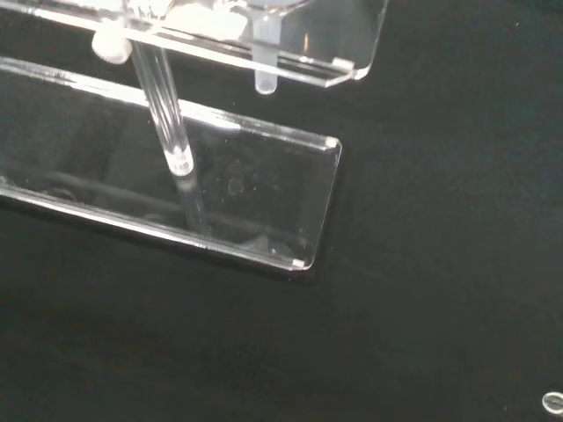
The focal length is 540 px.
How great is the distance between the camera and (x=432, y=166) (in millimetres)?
370

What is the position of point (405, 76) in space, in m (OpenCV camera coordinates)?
(0.090, -0.100, 0.400)

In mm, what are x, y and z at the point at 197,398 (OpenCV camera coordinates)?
(-48, 105, 302)

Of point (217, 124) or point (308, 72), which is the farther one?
point (217, 124)

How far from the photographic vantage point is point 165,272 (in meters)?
0.330

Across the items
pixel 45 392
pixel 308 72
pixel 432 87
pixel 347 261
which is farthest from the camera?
pixel 432 87

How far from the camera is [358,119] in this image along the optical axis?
38.3 cm

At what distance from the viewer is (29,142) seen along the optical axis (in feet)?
1.182

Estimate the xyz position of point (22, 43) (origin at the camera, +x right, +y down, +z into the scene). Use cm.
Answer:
(-19.0, -12.3, 39.4)

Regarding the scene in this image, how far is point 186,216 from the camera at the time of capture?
13.54 inches

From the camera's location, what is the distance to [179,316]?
320 mm

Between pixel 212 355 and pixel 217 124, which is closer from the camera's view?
pixel 212 355

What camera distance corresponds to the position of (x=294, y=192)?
35.4 centimetres

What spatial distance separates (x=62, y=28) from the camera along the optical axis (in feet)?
1.319

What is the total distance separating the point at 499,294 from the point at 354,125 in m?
0.147

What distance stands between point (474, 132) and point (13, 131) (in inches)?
12.45

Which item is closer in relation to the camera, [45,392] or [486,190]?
[45,392]

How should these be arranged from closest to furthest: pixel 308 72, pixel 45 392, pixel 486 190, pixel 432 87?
1. pixel 308 72
2. pixel 45 392
3. pixel 486 190
4. pixel 432 87

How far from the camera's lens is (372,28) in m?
0.176

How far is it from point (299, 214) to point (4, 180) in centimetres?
19.0

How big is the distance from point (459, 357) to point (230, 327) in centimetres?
13.6

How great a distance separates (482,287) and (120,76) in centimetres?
28.5

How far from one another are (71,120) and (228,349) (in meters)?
0.190
